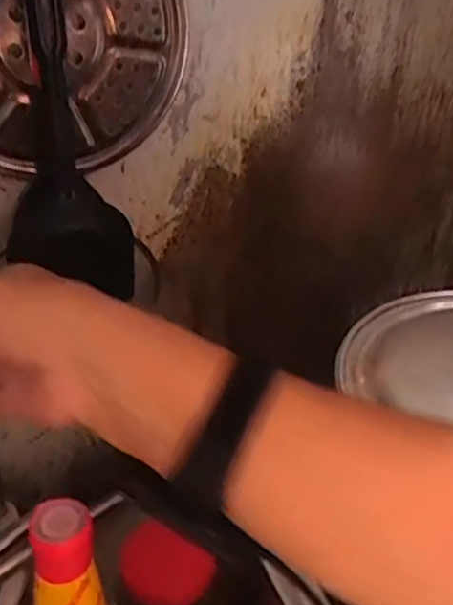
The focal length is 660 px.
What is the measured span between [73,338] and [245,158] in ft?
1.058

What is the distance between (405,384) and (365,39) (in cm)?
29.7

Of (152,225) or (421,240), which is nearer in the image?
(152,225)

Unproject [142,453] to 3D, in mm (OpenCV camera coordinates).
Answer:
(-37, 67, 295)

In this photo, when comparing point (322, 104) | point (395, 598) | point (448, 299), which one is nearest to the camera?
point (395, 598)

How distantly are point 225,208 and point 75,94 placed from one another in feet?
0.571

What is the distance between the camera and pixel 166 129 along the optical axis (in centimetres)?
51.8

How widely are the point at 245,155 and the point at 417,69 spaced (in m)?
0.176

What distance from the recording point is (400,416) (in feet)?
0.925

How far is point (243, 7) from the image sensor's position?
0.482 meters

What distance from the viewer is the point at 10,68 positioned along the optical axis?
43.1 cm

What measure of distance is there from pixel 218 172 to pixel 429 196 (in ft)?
0.761

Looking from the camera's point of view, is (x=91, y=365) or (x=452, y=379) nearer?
(x=91, y=365)

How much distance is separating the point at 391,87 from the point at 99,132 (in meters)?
0.271

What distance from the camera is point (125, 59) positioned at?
45.7 centimetres

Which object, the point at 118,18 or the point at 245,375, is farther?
the point at 118,18

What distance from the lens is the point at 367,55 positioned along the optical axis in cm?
55.5

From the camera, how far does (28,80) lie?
1.428 feet

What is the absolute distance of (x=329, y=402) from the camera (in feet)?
0.922

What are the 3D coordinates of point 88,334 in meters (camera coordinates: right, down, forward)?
(-0.060, 0.014, 0.286)

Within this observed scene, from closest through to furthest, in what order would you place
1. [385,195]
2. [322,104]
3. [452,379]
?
[452,379], [322,104], [385,195]

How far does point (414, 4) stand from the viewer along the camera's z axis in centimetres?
55.2

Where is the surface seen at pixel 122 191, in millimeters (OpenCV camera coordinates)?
(-84, -90, 529)
